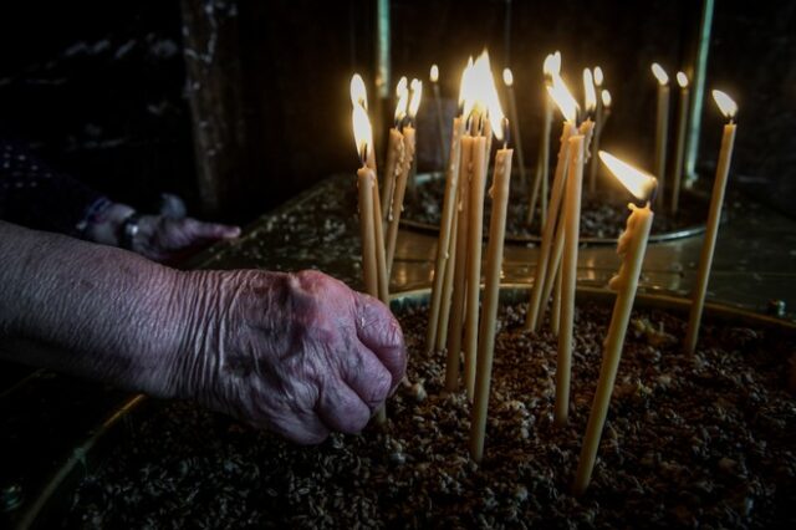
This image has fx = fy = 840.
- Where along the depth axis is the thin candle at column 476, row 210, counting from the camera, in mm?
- roughly 430 mm
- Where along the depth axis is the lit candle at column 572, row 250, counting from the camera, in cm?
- roughly 43.8 cm
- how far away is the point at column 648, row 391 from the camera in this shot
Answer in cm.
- roughly 52.3 cm
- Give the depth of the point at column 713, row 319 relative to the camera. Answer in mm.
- roughly 625 mm
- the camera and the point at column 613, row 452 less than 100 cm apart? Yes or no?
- yes
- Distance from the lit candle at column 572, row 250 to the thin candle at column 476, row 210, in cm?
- roughly 5.5 cm
